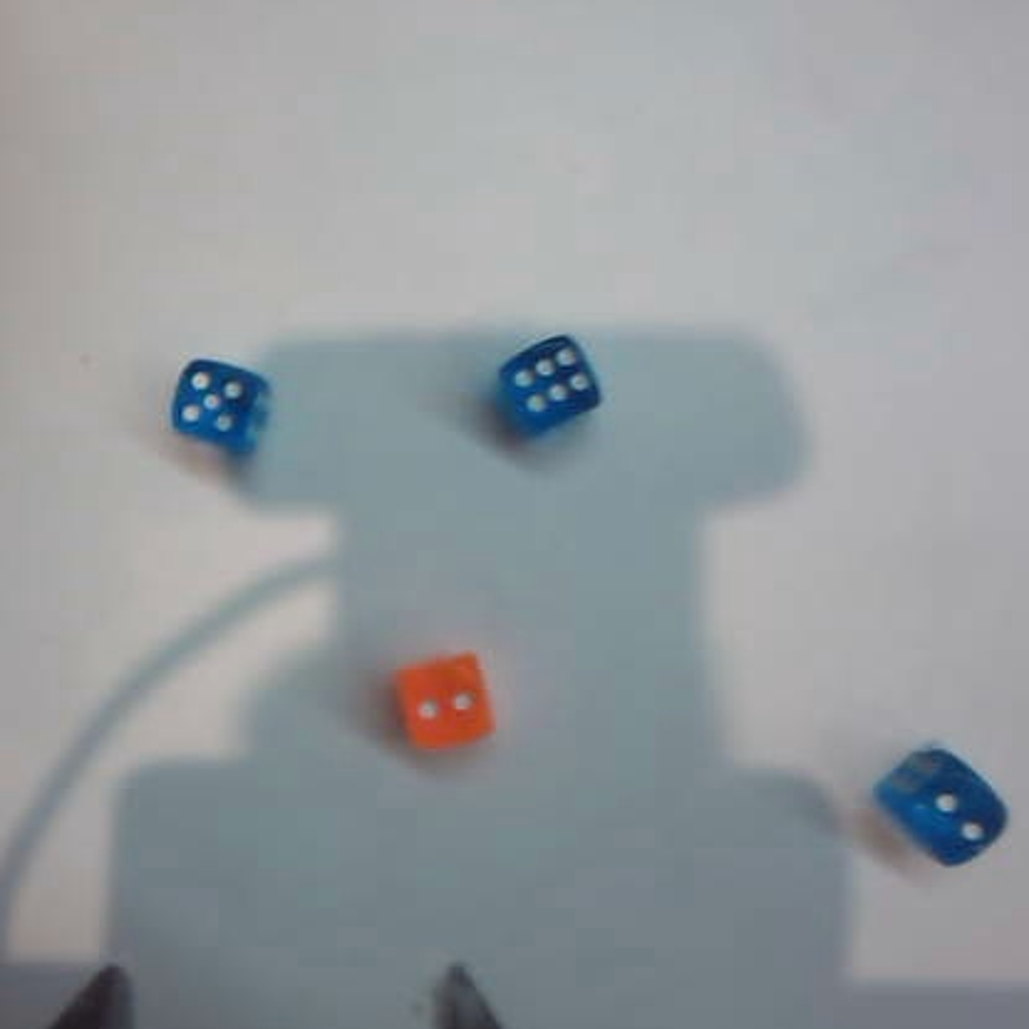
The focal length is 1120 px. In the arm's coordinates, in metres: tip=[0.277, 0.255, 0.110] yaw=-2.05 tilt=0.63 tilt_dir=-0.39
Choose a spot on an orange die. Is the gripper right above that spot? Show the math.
Orange die: pixel (445, 702)
Where the gripper would land: (370, 814)
Error right in the image ≈ 0.011 m
Error up in the image ≈ 0.017 m
Image right, in the arm's axes = (cos(yaw), sin(yaw)) = (cos(-2.05), sin(-2.05)) = (-0.461, -0.887)
Image up, in the arm's axes = (-sin(yaw), cos(yaw)) = (0.887, -0.461)
Move = error right * image right + error up * image up = 0.011 * (-0.461, -0.887) + 0.017 * (0.887, -0.461) = (0.010, -0.018) m
Target = tip + move = (0.277, 0.255) + (0.010, -0.018) = (0.287, 0.237) m
Length of the move = sqrt(0.010^2 + (-0.018)^2) = 0.021 m
Lined up (within 0.02 m)? 0.021 >= 0.02, so no
